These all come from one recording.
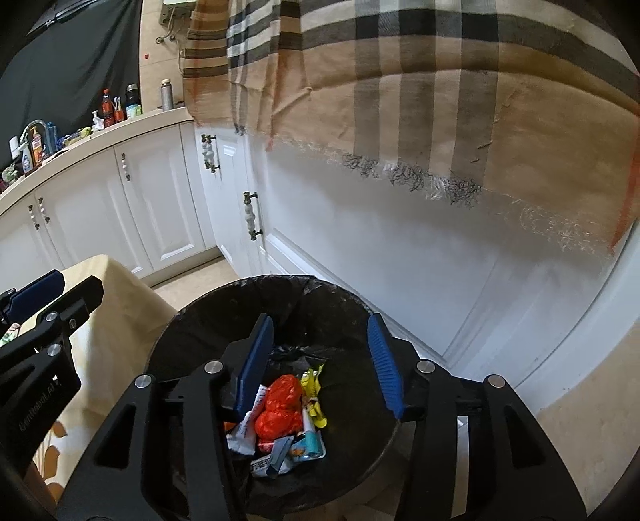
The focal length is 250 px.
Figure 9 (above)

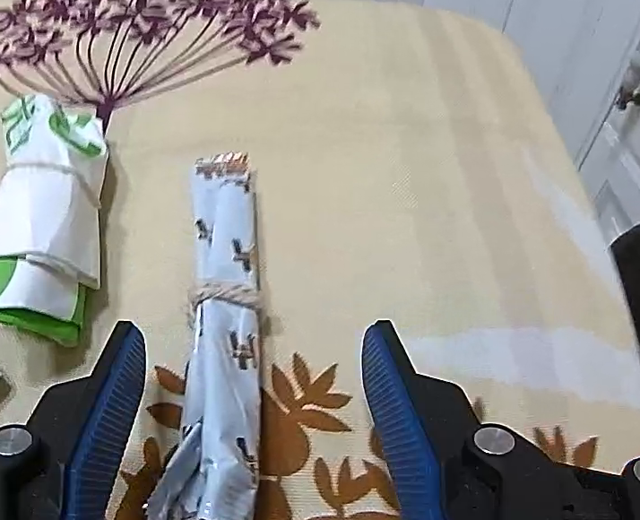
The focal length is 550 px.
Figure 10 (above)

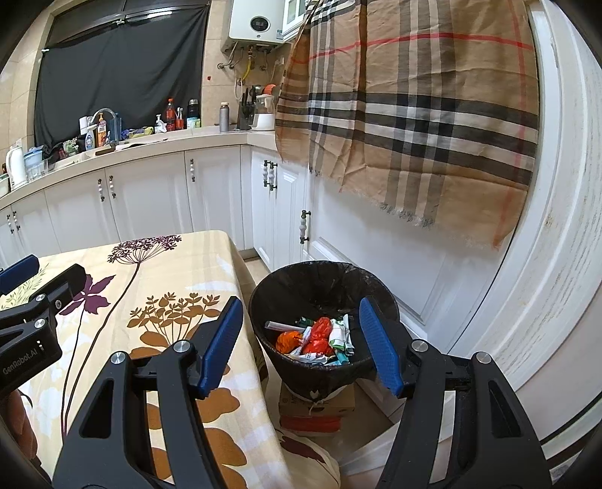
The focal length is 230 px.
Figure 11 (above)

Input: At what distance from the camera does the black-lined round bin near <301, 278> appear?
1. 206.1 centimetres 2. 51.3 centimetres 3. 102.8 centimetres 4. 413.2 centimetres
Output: 2
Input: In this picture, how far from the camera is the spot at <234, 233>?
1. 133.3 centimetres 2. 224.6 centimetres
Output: 1
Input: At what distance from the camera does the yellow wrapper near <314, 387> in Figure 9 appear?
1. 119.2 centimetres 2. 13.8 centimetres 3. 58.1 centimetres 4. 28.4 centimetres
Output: 4
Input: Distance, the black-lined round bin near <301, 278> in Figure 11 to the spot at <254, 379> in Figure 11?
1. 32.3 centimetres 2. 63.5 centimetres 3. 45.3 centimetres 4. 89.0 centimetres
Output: 1
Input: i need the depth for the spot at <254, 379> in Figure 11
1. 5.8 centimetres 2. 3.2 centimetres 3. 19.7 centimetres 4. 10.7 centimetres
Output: 3
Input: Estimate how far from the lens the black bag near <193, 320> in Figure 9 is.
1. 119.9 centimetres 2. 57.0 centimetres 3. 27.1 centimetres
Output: 3
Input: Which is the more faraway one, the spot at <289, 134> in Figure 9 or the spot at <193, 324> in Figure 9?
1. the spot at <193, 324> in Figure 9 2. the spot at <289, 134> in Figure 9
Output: 1
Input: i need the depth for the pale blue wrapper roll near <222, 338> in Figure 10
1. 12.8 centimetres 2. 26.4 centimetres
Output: 1
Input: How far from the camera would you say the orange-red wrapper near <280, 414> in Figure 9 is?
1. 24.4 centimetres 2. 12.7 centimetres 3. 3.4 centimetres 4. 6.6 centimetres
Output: 1
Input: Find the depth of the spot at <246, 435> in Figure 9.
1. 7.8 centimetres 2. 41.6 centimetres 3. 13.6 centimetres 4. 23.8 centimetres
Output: 4
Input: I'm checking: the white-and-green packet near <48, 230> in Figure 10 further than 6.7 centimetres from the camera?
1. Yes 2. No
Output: 1
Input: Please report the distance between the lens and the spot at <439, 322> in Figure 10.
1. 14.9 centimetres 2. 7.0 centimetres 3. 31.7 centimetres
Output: 1
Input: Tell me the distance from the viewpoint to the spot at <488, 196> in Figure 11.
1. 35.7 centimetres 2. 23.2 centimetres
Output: 2
